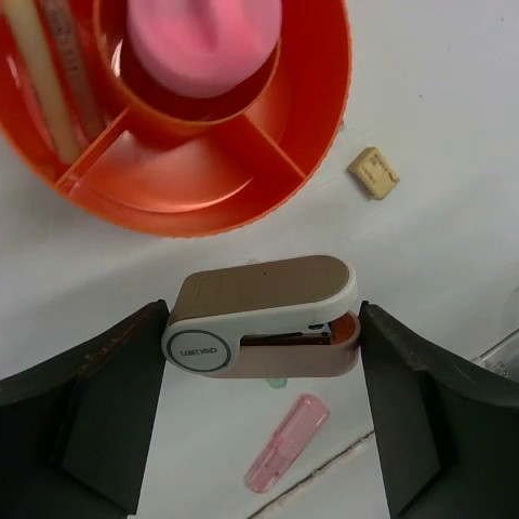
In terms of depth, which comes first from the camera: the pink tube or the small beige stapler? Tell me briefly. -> Should be the pink tube.
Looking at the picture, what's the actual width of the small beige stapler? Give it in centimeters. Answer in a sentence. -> It's about 3.8 centimetres across.
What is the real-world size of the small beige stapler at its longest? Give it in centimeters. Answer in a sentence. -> I'd put the small beige stapler at 5.9 centimetres.
